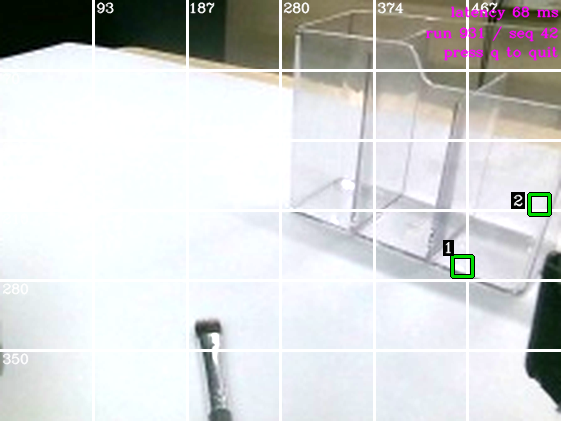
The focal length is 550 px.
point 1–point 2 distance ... 4.5 centimeters
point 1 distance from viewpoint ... 25.9 centimeters
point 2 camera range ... 22.9 centimeters
